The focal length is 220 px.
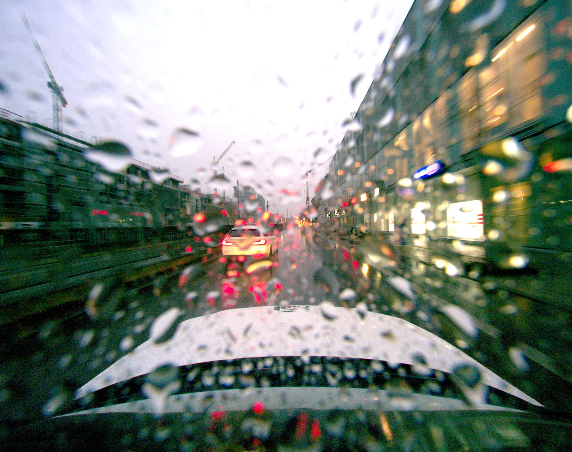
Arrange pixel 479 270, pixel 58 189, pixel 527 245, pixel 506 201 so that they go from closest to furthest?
1. pixel 479 270
2. pixel 527 245
3. pixel 506 201
4. pixel 58 189

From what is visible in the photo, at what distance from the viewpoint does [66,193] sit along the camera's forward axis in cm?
4525

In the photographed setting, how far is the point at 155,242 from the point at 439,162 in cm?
1581

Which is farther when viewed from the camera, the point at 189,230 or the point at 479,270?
the point at 189,230

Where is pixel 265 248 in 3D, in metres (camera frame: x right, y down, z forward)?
(-0.71, 0.78, 7.65)

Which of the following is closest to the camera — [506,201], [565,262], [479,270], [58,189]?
[479,270]

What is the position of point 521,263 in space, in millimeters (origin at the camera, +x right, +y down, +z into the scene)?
(6461, 1010, 5970)

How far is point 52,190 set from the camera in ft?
145

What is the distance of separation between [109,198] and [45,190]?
13951 mm

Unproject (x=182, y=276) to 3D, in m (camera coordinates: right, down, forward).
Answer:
(-3.07, 1.48, 6.61)

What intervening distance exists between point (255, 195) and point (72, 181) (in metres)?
59.2

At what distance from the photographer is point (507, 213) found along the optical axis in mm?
9499

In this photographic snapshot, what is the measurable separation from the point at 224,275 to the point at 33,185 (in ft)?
179

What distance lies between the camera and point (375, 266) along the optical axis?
7.70 meters

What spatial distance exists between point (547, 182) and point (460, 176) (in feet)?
12.3

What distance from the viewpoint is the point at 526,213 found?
11.8 metres

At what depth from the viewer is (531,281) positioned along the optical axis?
17.5 feet

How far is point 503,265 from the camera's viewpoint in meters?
5.94

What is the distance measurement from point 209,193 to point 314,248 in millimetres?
50402

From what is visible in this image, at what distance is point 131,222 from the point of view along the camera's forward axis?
54.0 ft

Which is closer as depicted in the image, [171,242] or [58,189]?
[171,242]

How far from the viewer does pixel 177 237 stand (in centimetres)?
765

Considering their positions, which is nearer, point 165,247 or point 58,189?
point 165,247
